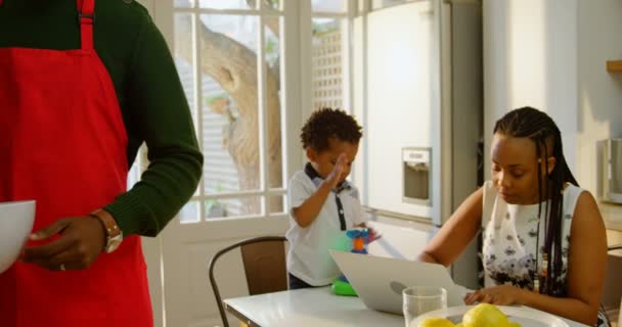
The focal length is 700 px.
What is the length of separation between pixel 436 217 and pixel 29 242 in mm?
2568

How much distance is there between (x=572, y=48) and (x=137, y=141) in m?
2.23

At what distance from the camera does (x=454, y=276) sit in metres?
3.33

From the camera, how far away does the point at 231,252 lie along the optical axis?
3602 millimetres

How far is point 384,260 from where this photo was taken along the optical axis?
4.93 ft

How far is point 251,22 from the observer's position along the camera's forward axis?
12.0 ft

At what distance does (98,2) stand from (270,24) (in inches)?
109

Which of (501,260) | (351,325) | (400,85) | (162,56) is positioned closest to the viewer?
(162,56)

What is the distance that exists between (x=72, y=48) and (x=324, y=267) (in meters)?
1.36

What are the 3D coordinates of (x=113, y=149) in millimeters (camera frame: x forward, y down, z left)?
(992, -20, 281)

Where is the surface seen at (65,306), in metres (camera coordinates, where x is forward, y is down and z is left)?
(0.98, 0.20, 0.34)

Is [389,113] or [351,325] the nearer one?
[351,325]

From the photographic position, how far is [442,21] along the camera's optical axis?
10.8 feet

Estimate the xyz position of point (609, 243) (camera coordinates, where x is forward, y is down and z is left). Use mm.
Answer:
(2631, 302, -1121)

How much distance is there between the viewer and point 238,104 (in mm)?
3674

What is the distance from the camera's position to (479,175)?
3.39 meters

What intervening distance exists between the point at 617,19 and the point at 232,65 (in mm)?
1841

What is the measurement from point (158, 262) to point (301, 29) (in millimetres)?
1426

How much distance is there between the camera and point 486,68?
10.9 ft

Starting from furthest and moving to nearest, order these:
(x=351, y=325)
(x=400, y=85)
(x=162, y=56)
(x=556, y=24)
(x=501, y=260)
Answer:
1. (x=400, y=85)
2. (x=556, y=24)
3. (x=501, y=260)
4. (x=351, y=325)
5. (x=162, y=56)

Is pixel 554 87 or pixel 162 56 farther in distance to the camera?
pixel 554 87

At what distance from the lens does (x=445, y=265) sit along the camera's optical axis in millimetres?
2051

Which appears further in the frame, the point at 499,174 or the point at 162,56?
the point at 499,174
